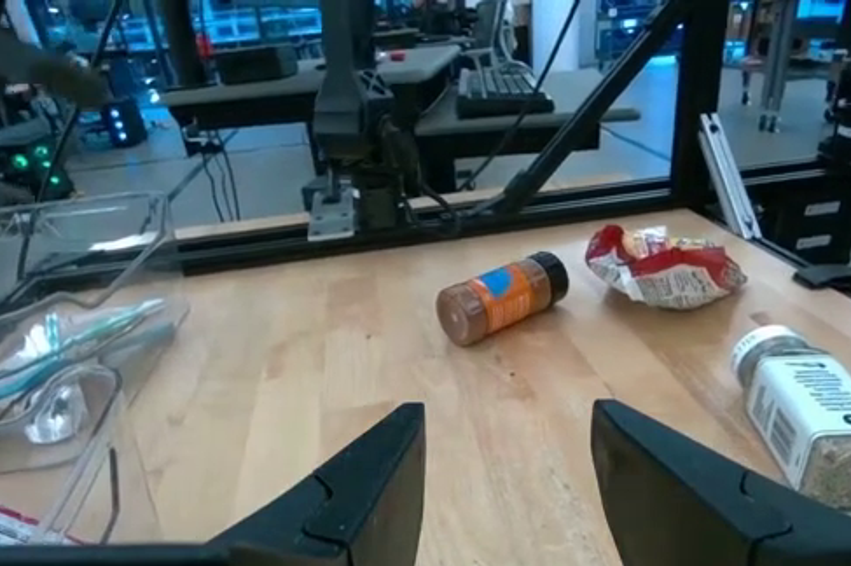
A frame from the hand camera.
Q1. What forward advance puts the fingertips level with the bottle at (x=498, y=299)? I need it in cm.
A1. 30.3 centimeters.

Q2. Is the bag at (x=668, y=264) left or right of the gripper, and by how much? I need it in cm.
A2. Right 14.0 centimeters.

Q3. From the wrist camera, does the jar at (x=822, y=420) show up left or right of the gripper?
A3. Right.

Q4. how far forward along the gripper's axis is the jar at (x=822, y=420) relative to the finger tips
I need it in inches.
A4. 5.5 inches.

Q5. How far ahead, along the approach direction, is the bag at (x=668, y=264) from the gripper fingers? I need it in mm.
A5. 288 millimeters.

